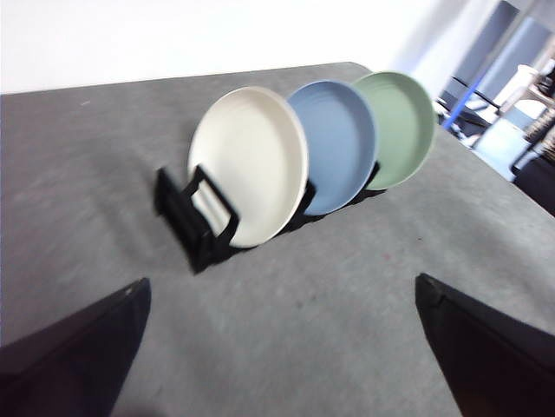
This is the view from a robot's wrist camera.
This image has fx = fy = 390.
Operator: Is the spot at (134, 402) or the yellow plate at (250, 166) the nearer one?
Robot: The spot at (134, 402) is closer to the camera.
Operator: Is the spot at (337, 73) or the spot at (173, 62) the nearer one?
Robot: The spot at (173, 62) is closer to the camera.
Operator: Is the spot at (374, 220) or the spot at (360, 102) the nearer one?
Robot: The spot at (360, 102) is closer to the camera.
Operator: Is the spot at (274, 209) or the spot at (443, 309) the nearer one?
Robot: The spot at (443, 309) is closer to the camera.
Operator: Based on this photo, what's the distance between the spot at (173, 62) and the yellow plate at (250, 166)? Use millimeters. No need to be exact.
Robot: About 356 mm.
